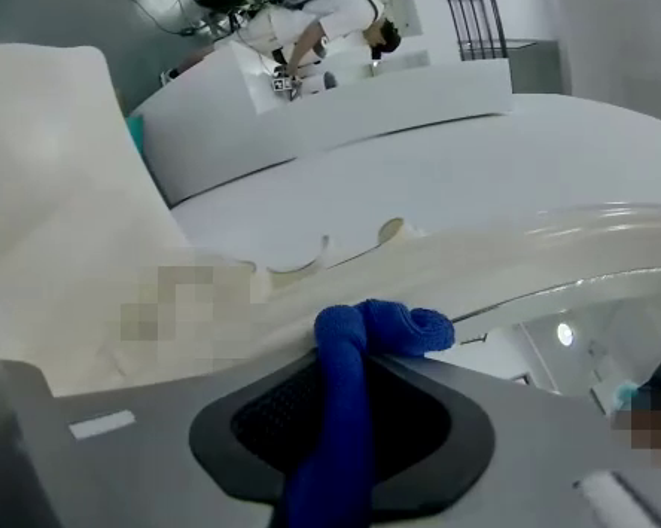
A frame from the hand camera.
1. Find the cloth and give the pixel. Not visible? Then just say 'none'.
(355, 365)
2. How far is the point at (192, 195) from me, looking through this camera?
1.149 m
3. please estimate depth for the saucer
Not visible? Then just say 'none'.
none
4. Quick one: the point at (439, 390) nearer the lens than the point at (274, 165)?
yes
